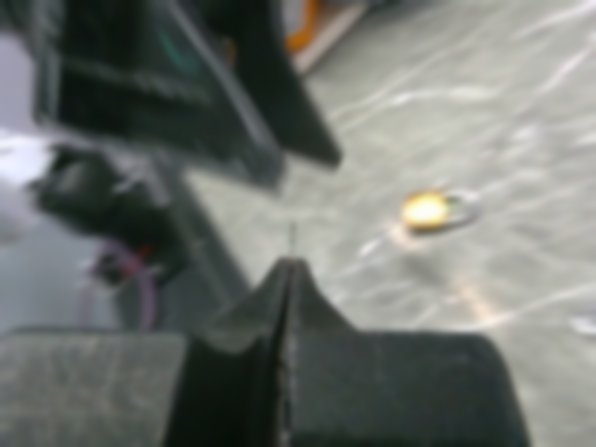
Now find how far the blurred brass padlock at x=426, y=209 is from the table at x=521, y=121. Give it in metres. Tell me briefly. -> approx 0.12 m
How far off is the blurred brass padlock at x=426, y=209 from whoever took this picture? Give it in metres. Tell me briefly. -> It's 0.32 m away.
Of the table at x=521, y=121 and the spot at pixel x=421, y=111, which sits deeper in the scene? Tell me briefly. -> The spot at pixel x=421, y=111 is further away.
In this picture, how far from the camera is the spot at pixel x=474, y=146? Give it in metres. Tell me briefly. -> About 0.34 m.
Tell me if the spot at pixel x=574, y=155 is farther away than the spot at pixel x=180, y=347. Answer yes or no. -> yes
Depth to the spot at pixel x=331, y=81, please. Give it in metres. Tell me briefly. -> The camera is 0.48 m from the spot at pixel x=331, y=81.
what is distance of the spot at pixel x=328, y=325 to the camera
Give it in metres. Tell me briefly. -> I'd estimate 0.08 m.
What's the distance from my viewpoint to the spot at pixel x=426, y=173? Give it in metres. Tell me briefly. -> Maybe 0.35 m.
